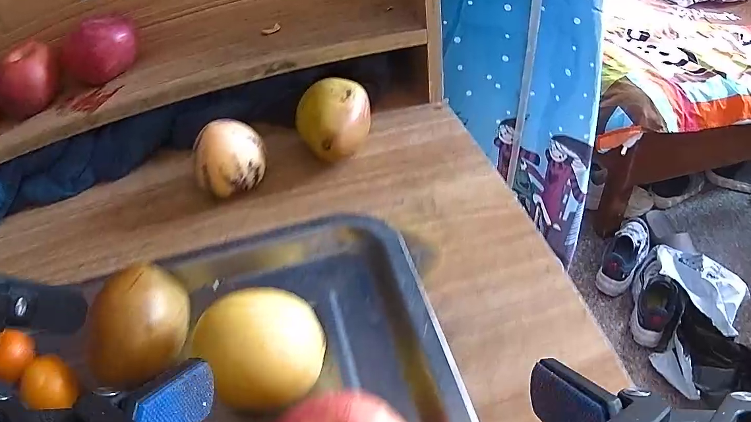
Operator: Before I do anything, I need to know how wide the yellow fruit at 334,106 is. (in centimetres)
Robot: approximately 5.3 cm
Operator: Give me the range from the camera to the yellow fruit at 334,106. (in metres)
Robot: approximately 0.325 m
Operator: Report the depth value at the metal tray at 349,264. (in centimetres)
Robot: approximately 28.4 cm
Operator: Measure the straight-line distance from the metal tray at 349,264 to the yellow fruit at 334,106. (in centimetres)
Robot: approximately 11.3 cm
